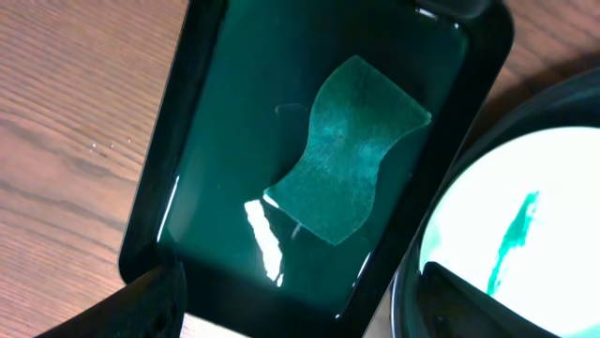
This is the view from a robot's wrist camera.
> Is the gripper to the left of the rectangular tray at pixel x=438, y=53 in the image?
Yes.
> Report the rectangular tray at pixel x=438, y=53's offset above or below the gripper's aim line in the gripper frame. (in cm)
5.2 cm up.
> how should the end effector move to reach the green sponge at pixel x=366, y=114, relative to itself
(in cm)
4.6 cm right, 1.1 cm up, 14.5 cm forward.
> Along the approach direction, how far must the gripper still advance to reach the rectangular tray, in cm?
Approximately 15.9 cm.
